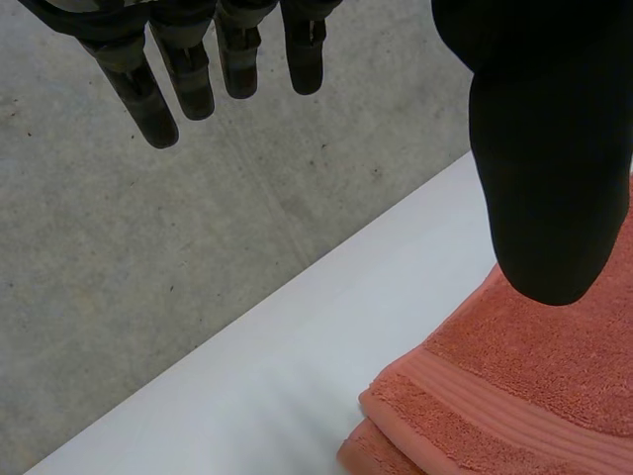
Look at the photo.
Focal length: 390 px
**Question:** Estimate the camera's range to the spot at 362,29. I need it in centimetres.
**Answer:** ~72.2 centimetres

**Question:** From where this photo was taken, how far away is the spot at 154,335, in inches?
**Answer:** ~22.9 inches

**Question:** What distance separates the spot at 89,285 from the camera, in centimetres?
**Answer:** ~54.1 centimetres

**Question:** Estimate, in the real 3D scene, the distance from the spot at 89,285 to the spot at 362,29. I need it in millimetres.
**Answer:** ~638 millimetres

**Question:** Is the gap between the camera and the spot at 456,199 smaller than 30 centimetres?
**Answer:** no

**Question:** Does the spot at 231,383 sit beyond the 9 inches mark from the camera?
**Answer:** yes

